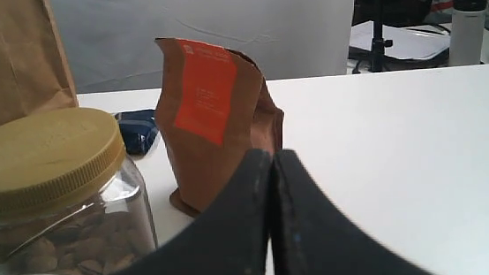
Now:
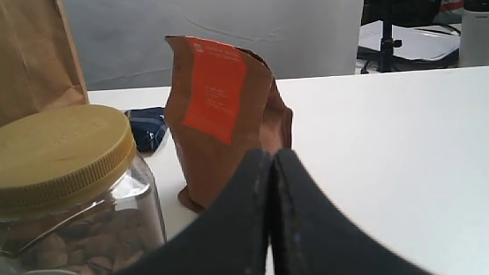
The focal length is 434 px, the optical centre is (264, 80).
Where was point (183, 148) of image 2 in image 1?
[174, 150]
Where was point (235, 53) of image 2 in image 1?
[225, 54]
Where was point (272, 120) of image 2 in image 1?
[262, 121]
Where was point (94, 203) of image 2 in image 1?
[84, 206]
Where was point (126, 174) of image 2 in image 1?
[115, 177]
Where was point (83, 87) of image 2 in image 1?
[72, 90]
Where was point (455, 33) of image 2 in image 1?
[445, 32]
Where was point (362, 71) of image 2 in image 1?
[353, 71]
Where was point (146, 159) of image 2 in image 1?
[136, 162]
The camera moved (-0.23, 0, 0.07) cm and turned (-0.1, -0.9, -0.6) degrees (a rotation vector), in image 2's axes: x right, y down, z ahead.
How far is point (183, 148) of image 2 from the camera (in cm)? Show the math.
In image 1: (174, 150)
Lens distortion: small
Corrected for the turn = (174, 150) rotated by (0.1, 0.9, 0.6) degrees = (180, 148)
Disparity in x = 180 - 183 = -3 px, too small to triangulate
Estimated depth: about 42.1 cm
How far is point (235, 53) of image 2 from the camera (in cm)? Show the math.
In image 1: (225, 54)
Lens distortion: small
Corrected for the turn = (225, 54) rotated by (0.1, 0.9, 0.6) degrees = (232, 53)
Disparity in x = 232 - 235 = -3 px, too small to triangulate
Estimated depth: about 35.4 cm
